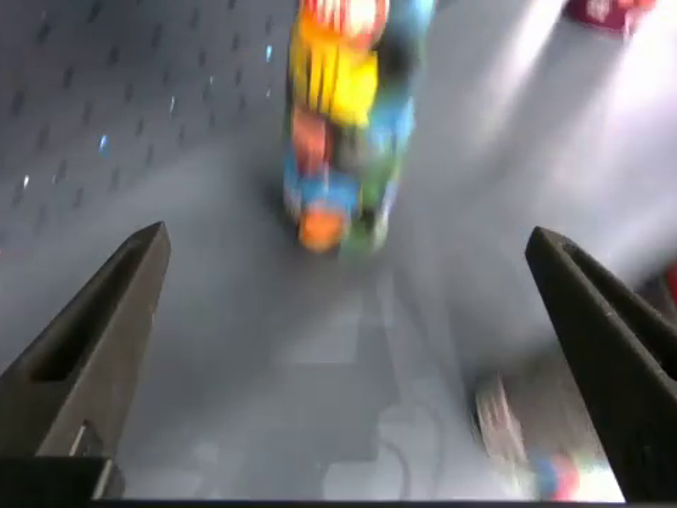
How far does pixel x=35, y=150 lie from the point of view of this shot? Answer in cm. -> About 24.5 cm.
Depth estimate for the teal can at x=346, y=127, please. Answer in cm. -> About 19.1 cm.
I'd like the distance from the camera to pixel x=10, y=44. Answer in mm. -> About 206 mm.
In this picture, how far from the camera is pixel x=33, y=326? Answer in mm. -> About 241 mm.
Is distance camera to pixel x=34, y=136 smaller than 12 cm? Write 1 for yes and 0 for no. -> 0
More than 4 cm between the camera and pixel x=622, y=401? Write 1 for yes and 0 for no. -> 1
